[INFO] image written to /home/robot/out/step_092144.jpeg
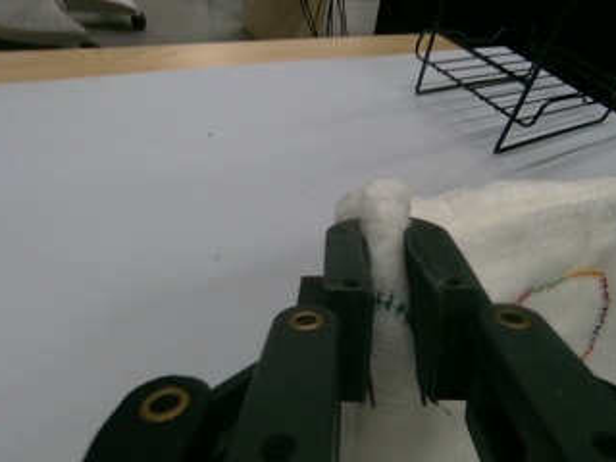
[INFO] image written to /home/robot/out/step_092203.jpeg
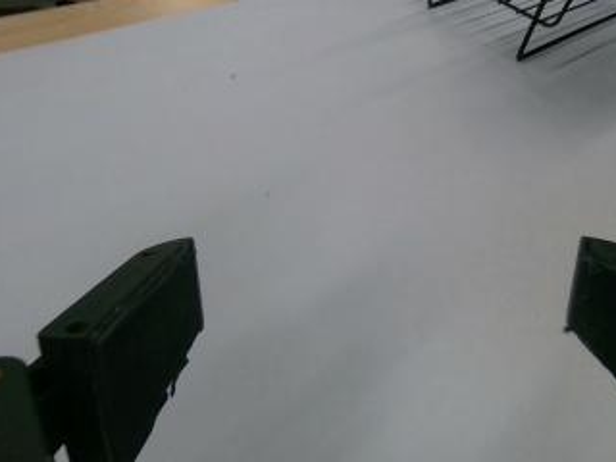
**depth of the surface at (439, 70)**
32.2 centimeters

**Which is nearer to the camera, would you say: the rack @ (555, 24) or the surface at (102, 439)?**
the surface at (102, 439)

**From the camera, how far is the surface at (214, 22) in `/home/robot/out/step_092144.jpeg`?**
202.5 centimeters

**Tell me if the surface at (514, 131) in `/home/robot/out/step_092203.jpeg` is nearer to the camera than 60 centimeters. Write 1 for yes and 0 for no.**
1

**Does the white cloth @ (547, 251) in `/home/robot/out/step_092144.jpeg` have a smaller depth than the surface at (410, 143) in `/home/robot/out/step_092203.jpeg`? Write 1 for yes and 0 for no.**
1

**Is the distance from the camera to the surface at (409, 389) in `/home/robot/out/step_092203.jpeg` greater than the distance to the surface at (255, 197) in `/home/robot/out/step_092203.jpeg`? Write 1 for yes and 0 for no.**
0

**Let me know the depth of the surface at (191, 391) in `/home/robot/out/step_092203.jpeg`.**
16.7 centimeters

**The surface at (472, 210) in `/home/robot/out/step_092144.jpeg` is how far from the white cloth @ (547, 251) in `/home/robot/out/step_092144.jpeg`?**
2.6 centimeters

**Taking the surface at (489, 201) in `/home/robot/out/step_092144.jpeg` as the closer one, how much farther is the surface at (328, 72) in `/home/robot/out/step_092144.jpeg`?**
28.3 centimeters

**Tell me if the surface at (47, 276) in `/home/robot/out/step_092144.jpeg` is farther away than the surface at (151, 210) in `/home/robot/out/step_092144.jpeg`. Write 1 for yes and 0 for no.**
0

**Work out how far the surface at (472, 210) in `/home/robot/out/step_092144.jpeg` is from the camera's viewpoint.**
12.2 centimeters

